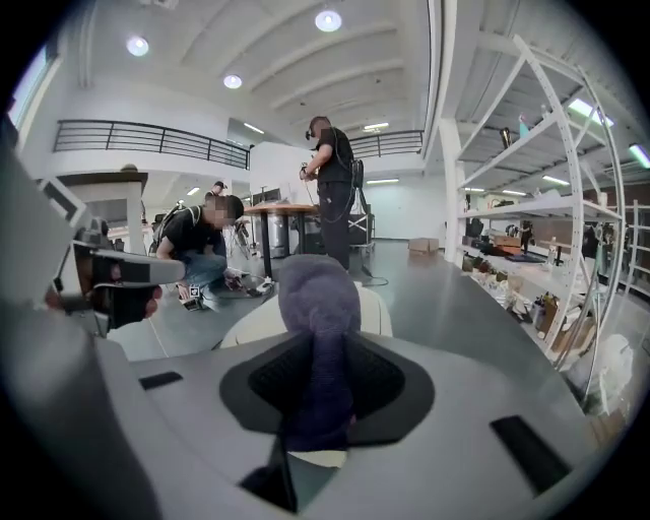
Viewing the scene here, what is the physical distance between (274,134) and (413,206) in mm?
6558

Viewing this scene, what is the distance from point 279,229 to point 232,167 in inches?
158.54

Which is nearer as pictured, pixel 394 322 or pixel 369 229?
pixel 394 322

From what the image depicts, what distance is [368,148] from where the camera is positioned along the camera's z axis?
4.529 metres

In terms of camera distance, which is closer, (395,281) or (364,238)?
(395,281)

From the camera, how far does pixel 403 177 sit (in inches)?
187.28

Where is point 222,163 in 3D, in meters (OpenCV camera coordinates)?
(-3.478, -3.105, 4.148)

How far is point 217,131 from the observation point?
3.718 m

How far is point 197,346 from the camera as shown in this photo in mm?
556

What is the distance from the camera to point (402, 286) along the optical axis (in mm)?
1304

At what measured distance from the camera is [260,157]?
4.472 m

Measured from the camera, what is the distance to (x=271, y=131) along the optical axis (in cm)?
546.5

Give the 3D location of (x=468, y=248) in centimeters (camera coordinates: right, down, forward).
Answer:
(174.4, -7.7, 146.6)

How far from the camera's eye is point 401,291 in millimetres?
1211

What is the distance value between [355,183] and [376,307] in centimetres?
128.2

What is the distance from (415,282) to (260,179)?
519.2 cm

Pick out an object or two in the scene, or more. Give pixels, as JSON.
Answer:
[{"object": "cloth", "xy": [317, 304]}, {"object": "bin", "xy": [254, 323]}]

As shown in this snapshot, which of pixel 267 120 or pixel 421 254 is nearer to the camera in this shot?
pixel 421 254
